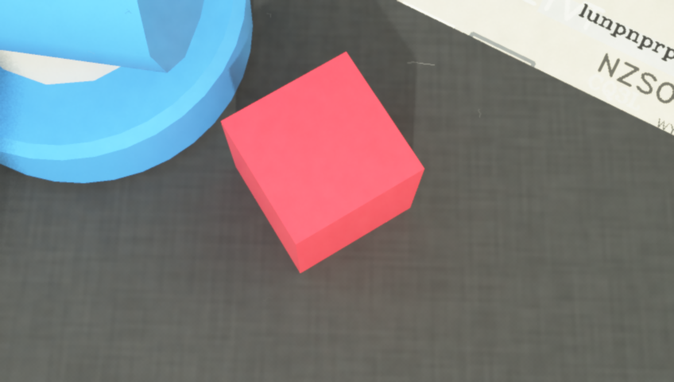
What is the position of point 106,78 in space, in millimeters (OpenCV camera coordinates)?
(-80, -39, 294)

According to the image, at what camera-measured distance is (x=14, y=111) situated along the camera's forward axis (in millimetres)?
290

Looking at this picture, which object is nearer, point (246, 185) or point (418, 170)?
point (418, 170)

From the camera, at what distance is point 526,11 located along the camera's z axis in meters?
0.342

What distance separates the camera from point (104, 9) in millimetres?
215

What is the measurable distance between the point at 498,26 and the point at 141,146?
5.90 inches

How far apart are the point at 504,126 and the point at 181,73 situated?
125 millimetres

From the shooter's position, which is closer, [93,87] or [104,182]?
[93,87]

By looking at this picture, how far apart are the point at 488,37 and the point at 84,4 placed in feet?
0.580

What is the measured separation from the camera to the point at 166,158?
317 mm

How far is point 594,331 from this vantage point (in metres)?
0.307

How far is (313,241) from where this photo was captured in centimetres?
27.6

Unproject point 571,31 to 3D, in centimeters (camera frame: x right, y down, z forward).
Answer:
(9.5, -6.4, 34.0)

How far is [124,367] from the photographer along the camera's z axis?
301 mm

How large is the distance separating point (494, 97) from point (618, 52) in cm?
5.4

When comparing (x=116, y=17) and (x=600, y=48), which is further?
(x=600, y=48)

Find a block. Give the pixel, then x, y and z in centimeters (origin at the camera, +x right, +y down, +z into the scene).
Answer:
(323,161), at (-0.4, -1.0, 27.3)

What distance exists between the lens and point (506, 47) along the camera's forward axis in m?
0.338
